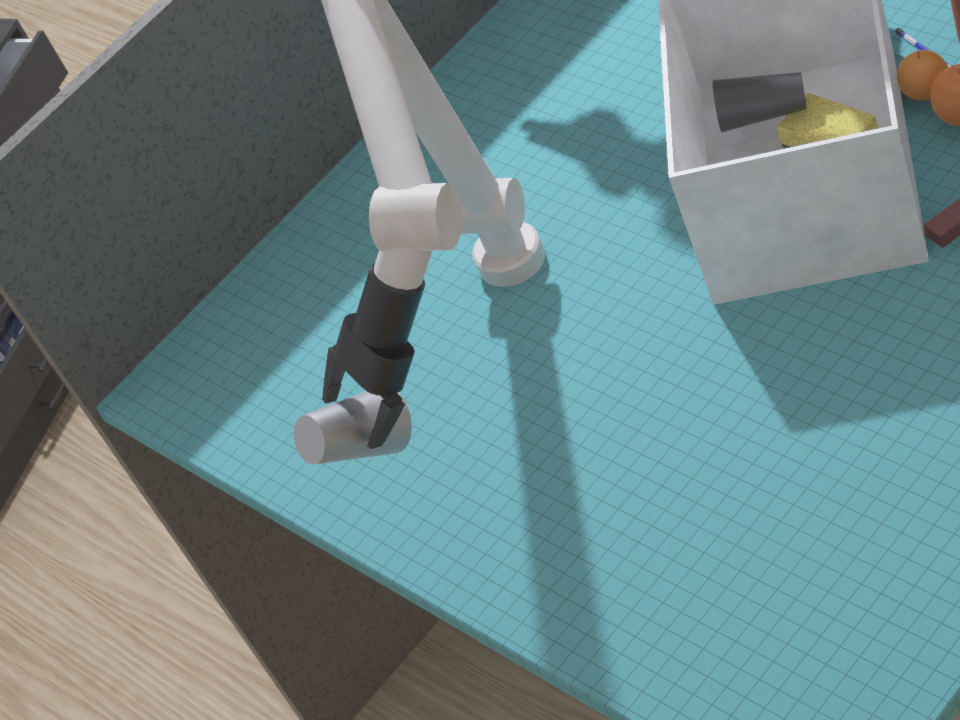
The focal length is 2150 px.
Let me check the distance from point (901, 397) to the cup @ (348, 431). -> Roughly 2.1 ft.
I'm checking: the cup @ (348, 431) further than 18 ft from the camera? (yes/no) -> No.
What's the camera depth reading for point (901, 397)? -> Roughly 7.9 ft.
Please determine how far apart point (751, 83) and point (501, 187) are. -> Roughly 1.1 ft.
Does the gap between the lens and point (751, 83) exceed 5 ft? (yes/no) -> Yes.
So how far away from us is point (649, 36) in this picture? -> Roughly 9.7 ft.
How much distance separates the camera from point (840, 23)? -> Roughly 9.0 ft.
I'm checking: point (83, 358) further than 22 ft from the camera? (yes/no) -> No.
